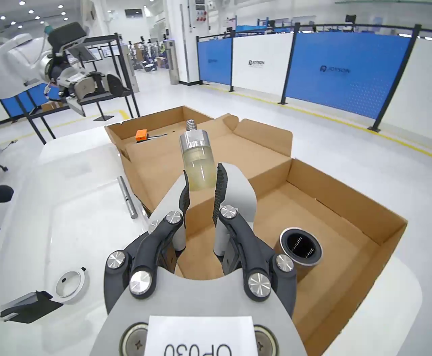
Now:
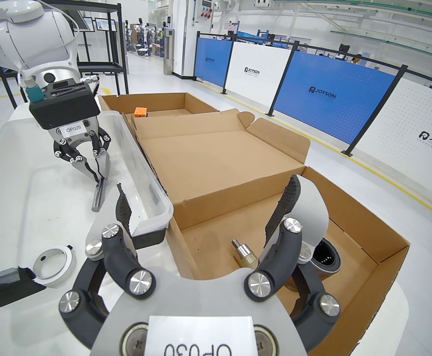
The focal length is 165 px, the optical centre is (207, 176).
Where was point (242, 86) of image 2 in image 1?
[249, 80]
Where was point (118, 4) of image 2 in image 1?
[115, 33]
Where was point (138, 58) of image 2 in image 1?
[146, 74]
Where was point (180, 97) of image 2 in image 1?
[178, 111]
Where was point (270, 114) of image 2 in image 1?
[283, 102]
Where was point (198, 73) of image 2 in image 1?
[204, 76]
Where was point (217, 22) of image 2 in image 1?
[214, 22]
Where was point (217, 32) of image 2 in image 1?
[216, 31]
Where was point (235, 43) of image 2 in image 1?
[234, 39]
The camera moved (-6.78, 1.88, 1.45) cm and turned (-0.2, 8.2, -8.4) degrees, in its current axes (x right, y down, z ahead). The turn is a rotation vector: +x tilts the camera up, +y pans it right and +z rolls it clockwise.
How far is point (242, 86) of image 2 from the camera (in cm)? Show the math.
Match in image 1: (249, 80)
Lens distortion: small
Corrected for the turn = (249, 80) rotated by (0.2, -8.2, 8.4) degrees = (238, 87)
Disparity in x = 238 - 242 = -4 px, too small to triangulate
Depth ~ 326.1 cm
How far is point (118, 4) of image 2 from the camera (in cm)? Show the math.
Match in image 1: (115, 33)
Lens distortion: too large to triangulate
Depth ~ 110.3 cm
